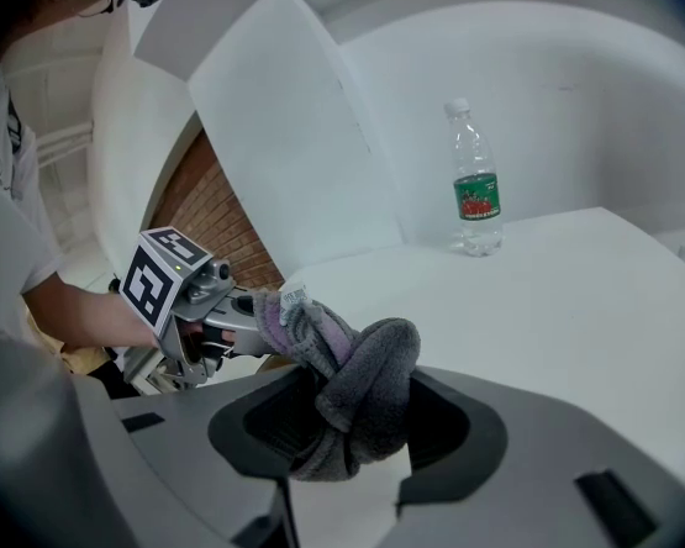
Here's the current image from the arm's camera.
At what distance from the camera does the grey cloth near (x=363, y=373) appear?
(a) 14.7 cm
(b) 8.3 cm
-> b
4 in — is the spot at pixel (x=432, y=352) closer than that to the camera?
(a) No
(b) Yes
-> a
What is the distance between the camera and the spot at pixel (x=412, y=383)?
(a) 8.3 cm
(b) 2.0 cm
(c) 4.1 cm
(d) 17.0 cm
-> a
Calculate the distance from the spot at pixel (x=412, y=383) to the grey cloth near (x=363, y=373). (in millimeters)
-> 26 mm
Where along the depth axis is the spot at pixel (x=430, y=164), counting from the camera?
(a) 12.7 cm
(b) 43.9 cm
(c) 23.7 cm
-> b
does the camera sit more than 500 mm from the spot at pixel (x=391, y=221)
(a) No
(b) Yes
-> a
